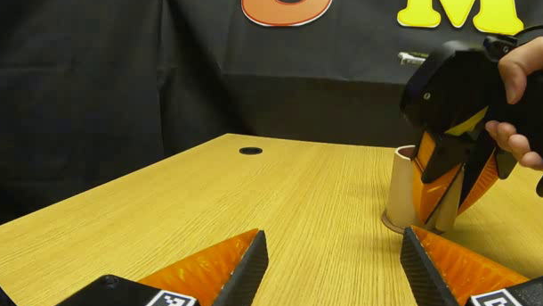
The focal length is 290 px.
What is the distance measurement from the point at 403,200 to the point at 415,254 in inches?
7.19

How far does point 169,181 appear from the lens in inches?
17.21

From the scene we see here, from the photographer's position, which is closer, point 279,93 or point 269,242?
point 269,242

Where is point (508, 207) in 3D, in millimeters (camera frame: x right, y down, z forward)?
(350, 112, 318)

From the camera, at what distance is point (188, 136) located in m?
0.791

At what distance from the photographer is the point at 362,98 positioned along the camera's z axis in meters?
0.643

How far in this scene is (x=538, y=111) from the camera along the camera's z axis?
0.131m

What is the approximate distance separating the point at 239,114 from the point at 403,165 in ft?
1.817

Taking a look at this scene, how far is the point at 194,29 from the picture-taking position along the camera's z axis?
26.84 inches

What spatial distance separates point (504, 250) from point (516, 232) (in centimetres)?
5.7

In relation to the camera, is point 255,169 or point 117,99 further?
point 117,99

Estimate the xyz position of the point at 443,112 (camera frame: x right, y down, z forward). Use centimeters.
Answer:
(13.9, -3.5, 19.8)

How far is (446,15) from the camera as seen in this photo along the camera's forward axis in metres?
0.516

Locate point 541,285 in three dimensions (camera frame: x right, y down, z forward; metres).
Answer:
(0.086, 0.059, 0.054)

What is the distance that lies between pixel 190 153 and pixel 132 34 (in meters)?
0.399

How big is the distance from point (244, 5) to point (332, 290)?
74.0 centimetres

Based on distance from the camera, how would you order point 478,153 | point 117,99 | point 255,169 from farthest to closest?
1. point 117,99
2. point 255,169
3. point 478,153

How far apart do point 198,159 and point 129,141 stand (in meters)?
0.289

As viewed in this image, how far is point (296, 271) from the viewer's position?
23.7 centimetres

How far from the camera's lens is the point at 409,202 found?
279mm

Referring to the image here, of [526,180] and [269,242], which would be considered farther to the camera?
[526,180]

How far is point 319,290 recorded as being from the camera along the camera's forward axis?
21.1 cm

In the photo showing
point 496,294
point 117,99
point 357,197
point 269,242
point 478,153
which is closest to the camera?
point 496,294
